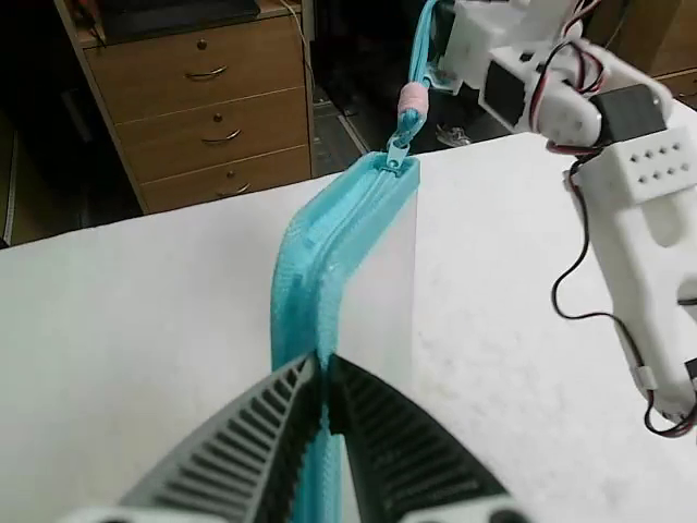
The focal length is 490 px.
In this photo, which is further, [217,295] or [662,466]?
[217,295]

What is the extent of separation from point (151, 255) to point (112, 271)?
0.044 m

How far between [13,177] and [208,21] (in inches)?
27.41

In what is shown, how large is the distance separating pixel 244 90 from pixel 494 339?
121.9 cm

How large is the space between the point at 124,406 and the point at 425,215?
1.180 ft

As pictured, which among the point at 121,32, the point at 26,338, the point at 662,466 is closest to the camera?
the point at 662,466

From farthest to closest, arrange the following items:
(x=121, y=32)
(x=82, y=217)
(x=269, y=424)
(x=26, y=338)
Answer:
(x=82, y=217) → (x=121, y=32) → (x=26, y=338) → (x=269, y=424)

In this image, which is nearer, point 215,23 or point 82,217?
point 215,23

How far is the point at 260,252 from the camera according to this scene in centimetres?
54.5

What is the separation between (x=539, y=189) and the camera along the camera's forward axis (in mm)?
570

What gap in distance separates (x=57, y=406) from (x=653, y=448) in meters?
0.500

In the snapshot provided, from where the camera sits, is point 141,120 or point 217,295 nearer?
point 217,295

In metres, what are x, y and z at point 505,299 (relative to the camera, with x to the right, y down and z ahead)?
(0.151, 0.030, 0.473)

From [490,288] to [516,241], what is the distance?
0.072 metres

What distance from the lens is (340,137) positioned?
2.007 m

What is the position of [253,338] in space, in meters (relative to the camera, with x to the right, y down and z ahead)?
(-0.092, 0.068, 0.472)

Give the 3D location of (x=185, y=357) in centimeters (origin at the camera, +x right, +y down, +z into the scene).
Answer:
(-15.4, 8.5, 46.5)

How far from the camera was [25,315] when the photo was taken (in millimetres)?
516

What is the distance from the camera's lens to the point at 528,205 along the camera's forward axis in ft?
1.813

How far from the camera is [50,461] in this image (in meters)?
0.411

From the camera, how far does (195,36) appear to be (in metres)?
1.289

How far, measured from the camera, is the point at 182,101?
1401 mm

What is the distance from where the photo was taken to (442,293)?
0.483 m
